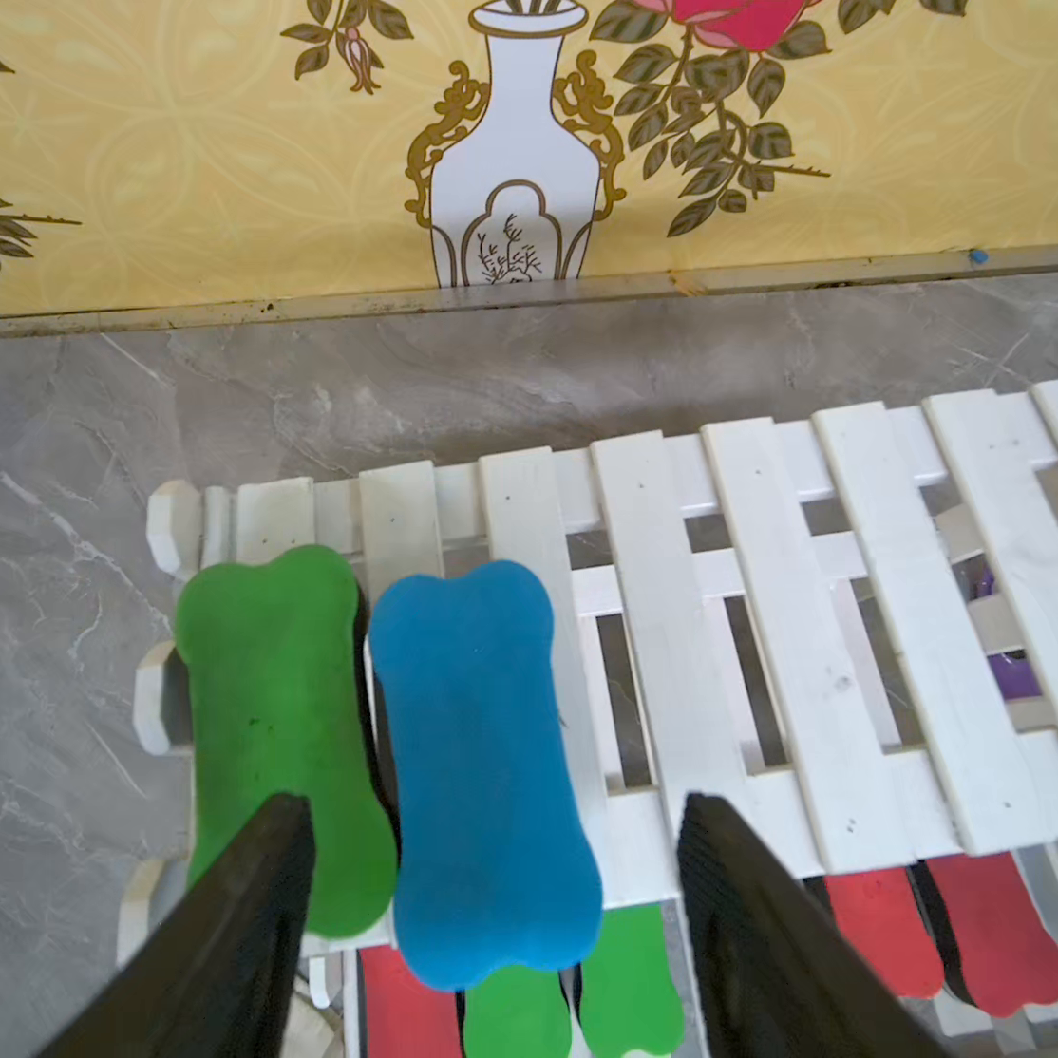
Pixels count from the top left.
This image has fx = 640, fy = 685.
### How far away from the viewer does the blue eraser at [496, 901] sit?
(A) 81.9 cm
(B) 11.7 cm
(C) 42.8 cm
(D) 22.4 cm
B

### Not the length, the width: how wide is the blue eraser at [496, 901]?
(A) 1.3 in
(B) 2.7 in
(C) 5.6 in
A

